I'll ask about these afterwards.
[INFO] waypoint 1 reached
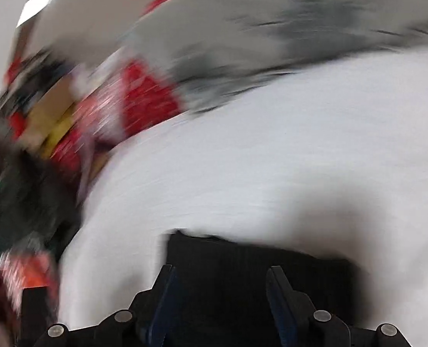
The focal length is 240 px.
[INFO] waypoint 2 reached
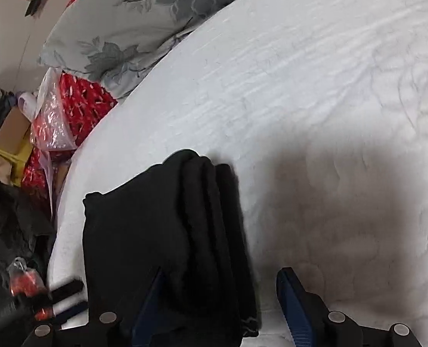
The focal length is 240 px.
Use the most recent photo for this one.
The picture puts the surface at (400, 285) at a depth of 0.07 m.
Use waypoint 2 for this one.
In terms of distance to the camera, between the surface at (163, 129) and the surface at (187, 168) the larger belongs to the surface at (163, 129).
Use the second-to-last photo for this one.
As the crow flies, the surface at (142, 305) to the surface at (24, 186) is 0.82 m.
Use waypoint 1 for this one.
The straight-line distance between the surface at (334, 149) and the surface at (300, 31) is 0.24 m.
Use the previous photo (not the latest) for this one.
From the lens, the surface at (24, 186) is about 0.62 m away.
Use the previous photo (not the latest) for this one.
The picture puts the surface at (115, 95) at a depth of 0.69 m.
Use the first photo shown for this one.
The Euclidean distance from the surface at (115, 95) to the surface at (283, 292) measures 0.76 m.
